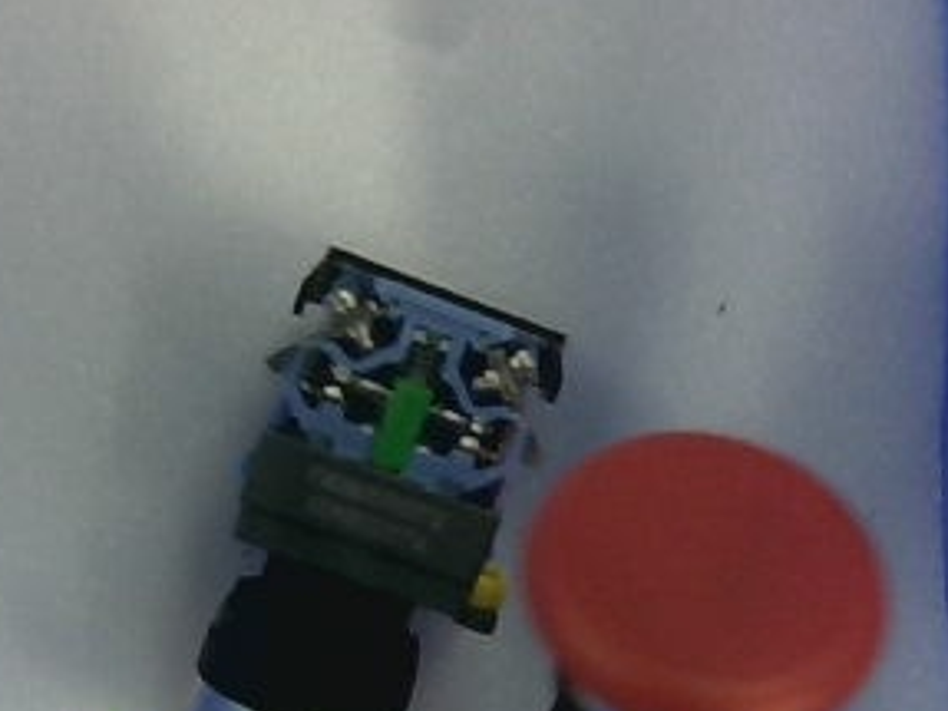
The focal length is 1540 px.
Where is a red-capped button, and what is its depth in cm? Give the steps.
Location: (711, 600)
Endpoints: (543, 506), (871, 671)
Apparent size = √((871 - 543)² + (671 - 506)²) = 367 px
Actual size ≈ 4.5 cm
Depth = focal length × actual size / apparent size = 1540 × 4.5 / 367 = 18.9 cm
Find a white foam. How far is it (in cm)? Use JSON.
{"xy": [71, 38], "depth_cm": 21.5}
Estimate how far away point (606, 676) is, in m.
0.183
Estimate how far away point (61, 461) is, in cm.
22.8
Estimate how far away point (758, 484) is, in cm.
19.8
